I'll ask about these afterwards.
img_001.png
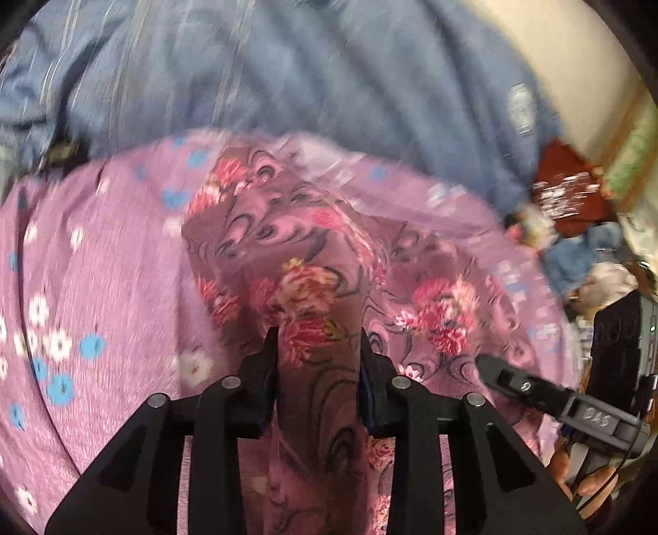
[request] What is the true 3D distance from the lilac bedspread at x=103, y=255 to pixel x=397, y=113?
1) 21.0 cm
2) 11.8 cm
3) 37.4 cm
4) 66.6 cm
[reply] 3
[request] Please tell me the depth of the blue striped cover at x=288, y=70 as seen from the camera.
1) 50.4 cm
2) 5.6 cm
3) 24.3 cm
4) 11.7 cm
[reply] 3
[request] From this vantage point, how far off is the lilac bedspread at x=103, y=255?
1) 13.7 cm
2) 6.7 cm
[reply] 1
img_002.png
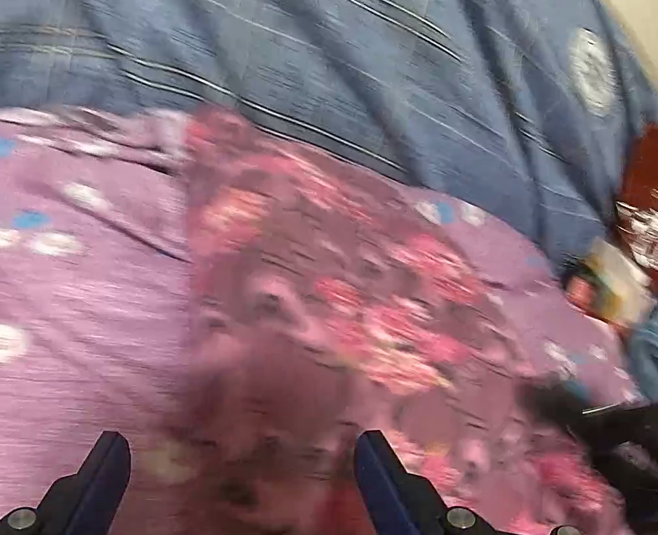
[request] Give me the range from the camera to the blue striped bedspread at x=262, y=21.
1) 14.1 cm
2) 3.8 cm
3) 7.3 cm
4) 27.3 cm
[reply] 4
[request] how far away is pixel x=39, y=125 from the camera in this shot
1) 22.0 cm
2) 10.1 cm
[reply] 1
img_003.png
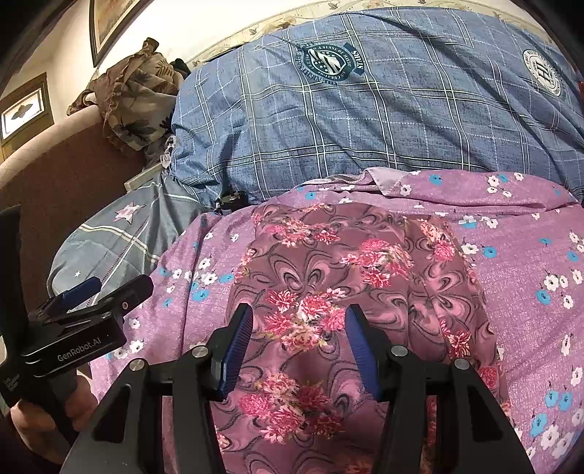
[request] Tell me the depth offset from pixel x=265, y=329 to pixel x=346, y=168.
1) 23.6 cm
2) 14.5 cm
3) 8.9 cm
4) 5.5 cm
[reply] 1
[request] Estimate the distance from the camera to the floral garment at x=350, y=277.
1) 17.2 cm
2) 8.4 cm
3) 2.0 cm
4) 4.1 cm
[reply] 1
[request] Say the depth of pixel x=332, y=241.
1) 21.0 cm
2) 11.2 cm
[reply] 1
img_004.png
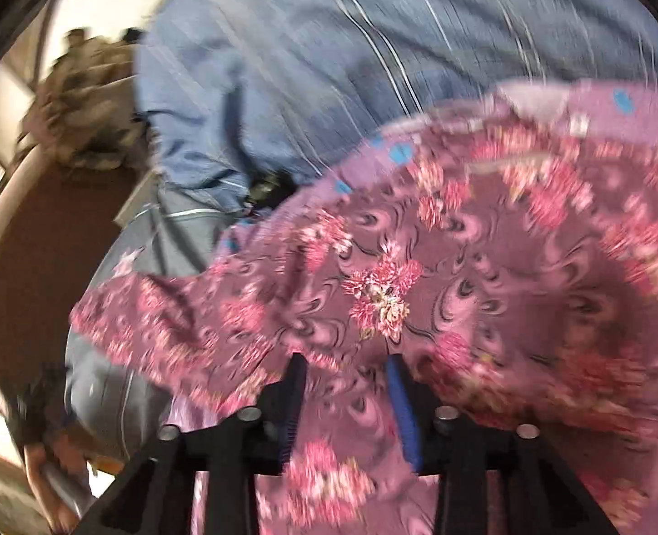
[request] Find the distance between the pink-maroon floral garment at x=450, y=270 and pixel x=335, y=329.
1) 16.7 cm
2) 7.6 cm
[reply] 2
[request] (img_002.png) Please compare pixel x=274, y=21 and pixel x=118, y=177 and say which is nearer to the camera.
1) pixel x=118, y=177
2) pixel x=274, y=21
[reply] 1
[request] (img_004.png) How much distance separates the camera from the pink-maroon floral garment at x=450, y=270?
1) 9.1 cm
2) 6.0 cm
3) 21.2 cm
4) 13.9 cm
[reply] 4
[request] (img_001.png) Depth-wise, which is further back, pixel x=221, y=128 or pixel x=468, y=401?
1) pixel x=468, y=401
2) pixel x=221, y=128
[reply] 2
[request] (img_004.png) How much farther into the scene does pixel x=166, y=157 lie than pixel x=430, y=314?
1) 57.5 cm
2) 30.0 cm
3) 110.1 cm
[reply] 2
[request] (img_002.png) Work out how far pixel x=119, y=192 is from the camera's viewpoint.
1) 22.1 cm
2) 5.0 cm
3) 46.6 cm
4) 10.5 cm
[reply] 1
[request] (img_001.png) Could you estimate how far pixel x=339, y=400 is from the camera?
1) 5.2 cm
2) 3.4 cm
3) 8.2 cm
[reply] 3
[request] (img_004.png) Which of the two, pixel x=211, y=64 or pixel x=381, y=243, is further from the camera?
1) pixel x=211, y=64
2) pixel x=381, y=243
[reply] 1
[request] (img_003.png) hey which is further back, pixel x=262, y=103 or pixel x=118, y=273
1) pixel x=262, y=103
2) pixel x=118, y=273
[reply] 1
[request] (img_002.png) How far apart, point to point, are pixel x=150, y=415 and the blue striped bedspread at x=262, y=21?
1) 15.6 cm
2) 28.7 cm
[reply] 2
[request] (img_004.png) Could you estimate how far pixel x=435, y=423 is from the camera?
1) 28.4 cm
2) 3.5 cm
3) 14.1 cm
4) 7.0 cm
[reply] 4
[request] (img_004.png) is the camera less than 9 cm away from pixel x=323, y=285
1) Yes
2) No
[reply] 2
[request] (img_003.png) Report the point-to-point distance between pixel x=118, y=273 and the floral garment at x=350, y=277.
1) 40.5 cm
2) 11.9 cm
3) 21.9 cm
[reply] 1
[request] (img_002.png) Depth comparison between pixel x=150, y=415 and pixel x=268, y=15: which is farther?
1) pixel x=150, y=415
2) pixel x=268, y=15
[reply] 2
